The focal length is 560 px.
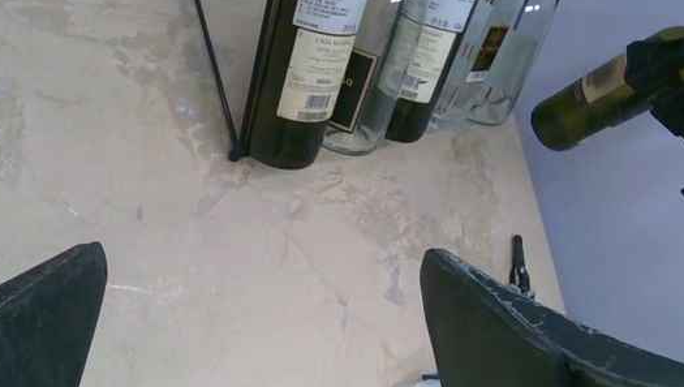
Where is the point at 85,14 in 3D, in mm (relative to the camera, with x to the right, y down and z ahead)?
(-216, -150, 446)

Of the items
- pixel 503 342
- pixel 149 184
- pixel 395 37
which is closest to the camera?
pixel 503 342

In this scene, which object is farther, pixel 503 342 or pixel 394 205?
pixel 394 205

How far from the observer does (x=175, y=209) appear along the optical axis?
469 millimetres

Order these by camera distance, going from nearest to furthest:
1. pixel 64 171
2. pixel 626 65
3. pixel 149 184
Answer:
pixel 64 171, pixel 149 184, pixel 626 65

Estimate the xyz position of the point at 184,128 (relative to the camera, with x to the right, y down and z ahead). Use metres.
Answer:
(-0.142, -0.058, 0.490)

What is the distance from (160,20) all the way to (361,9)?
0.189m

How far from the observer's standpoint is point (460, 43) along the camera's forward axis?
0.581 meters

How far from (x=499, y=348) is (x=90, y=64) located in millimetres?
433

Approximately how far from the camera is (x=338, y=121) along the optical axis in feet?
1.732

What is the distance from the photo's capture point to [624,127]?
83.1cm

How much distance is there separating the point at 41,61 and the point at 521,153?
69.3 centimetres

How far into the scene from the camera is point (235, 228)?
0.507 meters

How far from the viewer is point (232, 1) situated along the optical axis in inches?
21.80

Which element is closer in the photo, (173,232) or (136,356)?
(136,356)

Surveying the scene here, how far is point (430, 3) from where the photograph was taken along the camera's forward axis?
0.538m

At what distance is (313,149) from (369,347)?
219 mm

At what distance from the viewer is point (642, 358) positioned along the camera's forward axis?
0.278ft

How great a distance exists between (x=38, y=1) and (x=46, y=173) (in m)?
0.142

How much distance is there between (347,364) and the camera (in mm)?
563

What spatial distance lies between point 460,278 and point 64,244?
0.363 meters

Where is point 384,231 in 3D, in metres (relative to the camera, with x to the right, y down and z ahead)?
(0.046, 0.042, 0.640)

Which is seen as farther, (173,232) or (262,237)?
(262,237)
